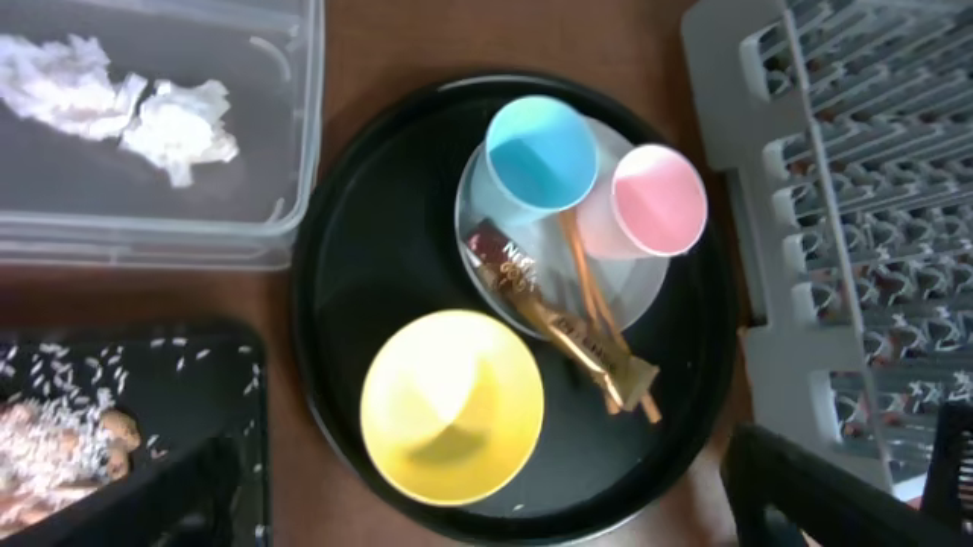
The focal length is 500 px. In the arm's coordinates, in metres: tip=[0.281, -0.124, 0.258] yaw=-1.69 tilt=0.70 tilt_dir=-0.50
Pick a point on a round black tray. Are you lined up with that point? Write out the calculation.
Round black tray: pixel (380, 274)
Going straight down, the gripper lands at: (375, 391)
Error right in the picture ≈ 0.002 m
Error up in the picture ≈ 0.081 m
Picture right, in the arm's axes = (cos(yaw), sin(yaw)) = (cos(-1.69), sin(-1.69)) = (-0.119, -0.993)
Picture up, in the arm's axes = (-sin(yaw), cos(yaw)) = (0.993, -0.119)
Move = error right × picture right + error up × picture up = 0.002 × (-0.119, -0.993) + 0.081 × (0.993, -0.119) = (0.080, -0.012) m
New position = tip + move = (0.281, -0.124) + (0.080, -0.012) = (0.361, -0.136) m
Distance to move = √(0.080² + (-0.012)²) = 0.081 m
Lined up (within 0.02 m)? 0.081 ≥ 0.02, so no
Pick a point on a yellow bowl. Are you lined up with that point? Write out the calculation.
Yellow bowl: pixel (453, 389)
Going straight down, the gripper lands at: (375, 391)
Error right in the picture ≈ 0.057 m
Error up in the picture ≈ 0.000 m
Picture right, in the arm's axes = (cos(yaw), sin(yaw)) = (cos(-1.69), sin(-1.69)) = (-0.119, -0.993)
Picture up, in the arm's axes = (-sin(yaw), cos(yaw)) = (0.993, -0.119)
Move = error right × picture right + error up × picture up = 0.057 × (-0.119, -0.993) + 0.000 × (0.993, -0.119) = (-0.007, -0.057) m
New position = tip + move = (0.281, -0.124) + (-0.007, -0.057) = (0.274, -0.181) m
Distance to move = √((-0.007)² + (-0.057)²) = 0.057 m
Lined up (within 0.02 m)? 0.057 ≥ 0.02, so no
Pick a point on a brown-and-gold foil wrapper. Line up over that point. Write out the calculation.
Brown-and-gold foil wrapper: pixel (624, 373)
Going straight down, the gripper lands at: (375, 391)
Error right in the picture ≈ 0.167 m
Error up in the picture ≈ 0.013 m
Picture right, in the arm's axes = (cos(yaw), sin(yaw)) = (cos(-1.69), sin(-1.69)) = (-0.119, -0.993)
Picture up, in the arm's axes = (-sin(yaw), cos(yaw)) = (0.993, -0.119)
Move = error right × picture right + error up × picture up = 0.167 × (-0.119, -0.993) + 0.013 × (0.993, -0.119) = (-0.007, -0.167) m
New position = tip + move = (0.281, -0.124) + (-0.007, -0.167) = (0.274, -0.291) m
Distance to move = √((-0.007)² + (-0.167)²) = 0.167 m
Lined up already (within 0.02 m)? 0.167 ≥ 0.02, so no
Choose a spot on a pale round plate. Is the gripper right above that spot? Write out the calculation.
Pale round plate: pixel (630, 280)
Going straight down, the gripper lands at: (375, 391)
Error right in the picture ≈ 0.208 m
Error up in the picture ≈ 0.089 m
Picture right, in the arm's axes = (cos(yaw), sin(yaw)) = (cos(-1.69), sin(-1.69)) = (-0.119, -0.993)
Picture up, in the arm's axes = (-sin(yaw), cos(yaw)) = (0.993, -0.119)
Move = error right × picture right + error up × picture up = 0.208 × (-0.119, -0.993) + 0.089 × (0.993, -0.119) = (0.064, -0.217) m
New position = tip + move = (0.281, -0.124) + (0.064, -0.217) = (0.345, -0.341) m
Distance to move = √(0.064² + (-0.217)²) = 0.226 m
Lined up (within 0.02 m)? 0.226 ≥ 0.02, so no
